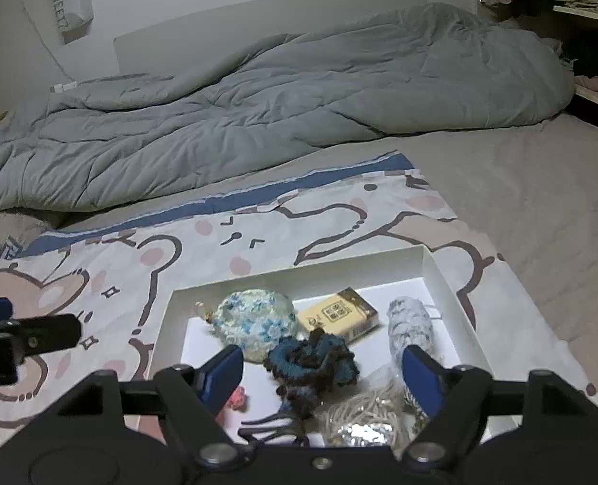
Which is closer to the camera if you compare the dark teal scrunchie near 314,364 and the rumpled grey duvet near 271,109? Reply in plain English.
It looks like the dark teal scrunchie is nearer.
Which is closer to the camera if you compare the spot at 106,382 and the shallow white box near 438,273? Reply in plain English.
It looks like the spot at 106,382 is nearer.
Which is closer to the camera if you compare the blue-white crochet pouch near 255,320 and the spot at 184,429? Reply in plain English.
It looks like the spot at 184,429 is nearer.
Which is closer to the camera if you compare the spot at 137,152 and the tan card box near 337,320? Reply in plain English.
It looks like the tan card box near 337,320 is nearer.
